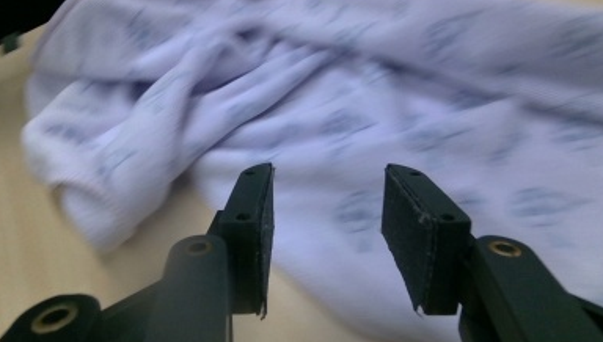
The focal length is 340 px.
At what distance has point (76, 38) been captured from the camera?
270 mm

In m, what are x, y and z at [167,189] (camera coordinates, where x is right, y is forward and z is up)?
(-0.083, 0.209, -0.011)

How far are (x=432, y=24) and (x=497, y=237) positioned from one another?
177mm

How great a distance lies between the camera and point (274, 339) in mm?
156

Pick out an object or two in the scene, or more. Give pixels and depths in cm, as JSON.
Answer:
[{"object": "cloth", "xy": [405, 107], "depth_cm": 21.2}]

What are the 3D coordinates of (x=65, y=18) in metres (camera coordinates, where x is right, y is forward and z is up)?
(-0.189, 0.269, 0.122)

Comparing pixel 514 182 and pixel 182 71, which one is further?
pixel 182 71

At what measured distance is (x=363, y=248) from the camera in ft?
0.56

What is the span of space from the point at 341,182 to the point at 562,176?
10.7 cm

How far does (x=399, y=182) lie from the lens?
0.09 metres

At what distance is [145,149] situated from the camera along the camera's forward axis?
20.8cm

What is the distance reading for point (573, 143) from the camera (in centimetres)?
17.4

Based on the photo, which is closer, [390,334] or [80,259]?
[390,334]

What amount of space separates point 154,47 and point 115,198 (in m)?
0.14

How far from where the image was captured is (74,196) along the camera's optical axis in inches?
7.92

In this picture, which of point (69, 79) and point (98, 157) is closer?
point (98, 157)

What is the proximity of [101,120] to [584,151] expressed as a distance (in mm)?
300

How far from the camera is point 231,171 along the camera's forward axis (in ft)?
0.69
